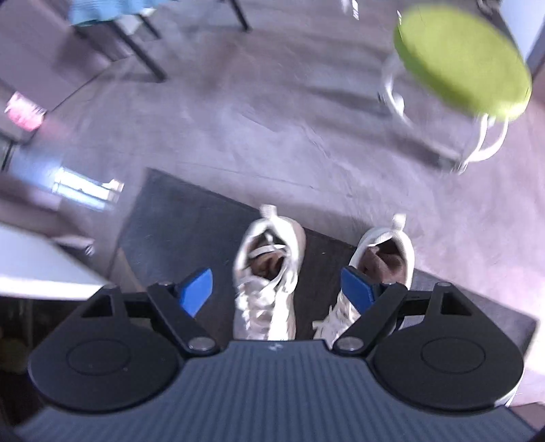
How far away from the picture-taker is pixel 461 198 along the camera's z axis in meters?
0.36

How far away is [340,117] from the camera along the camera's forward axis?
453mm

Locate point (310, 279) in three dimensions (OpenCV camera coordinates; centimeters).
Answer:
(5.3, 8.4, 39.1)

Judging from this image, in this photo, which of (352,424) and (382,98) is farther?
(382,98)

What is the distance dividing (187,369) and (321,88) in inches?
21.77

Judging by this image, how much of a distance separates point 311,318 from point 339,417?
0.35 meters

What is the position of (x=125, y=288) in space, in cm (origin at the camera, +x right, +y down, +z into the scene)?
(-33.2, 13.8, 47.4)

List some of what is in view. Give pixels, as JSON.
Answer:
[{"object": "dark grey mat", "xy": [191, 217]}, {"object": "green round stool", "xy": [459, 57]}]

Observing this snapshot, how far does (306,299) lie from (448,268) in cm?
24.1

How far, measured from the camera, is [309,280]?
391mm

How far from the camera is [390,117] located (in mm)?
429

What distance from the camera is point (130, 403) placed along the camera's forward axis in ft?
0.12

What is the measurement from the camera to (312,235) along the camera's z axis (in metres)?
0.41

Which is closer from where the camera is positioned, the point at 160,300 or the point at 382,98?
the point at 160,300

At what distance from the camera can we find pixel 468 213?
0.35 m

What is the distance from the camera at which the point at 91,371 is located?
0.04 meters

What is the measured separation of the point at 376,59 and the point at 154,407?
66.6 cm

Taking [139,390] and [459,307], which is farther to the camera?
[459,307]
